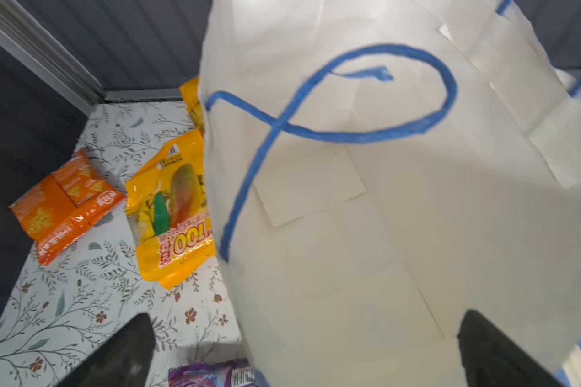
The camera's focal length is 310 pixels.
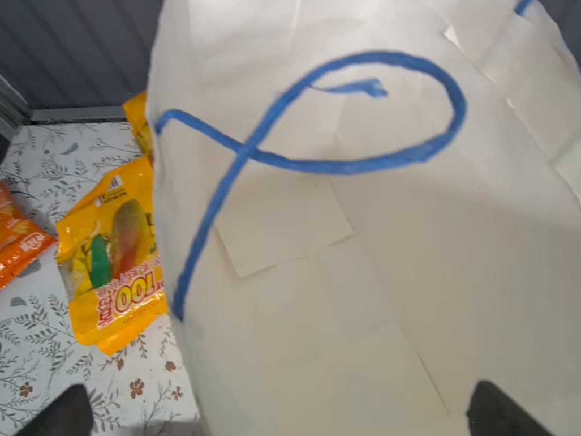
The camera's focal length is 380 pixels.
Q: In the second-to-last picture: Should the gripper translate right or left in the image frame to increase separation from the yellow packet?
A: Right
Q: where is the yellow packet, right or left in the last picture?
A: Left
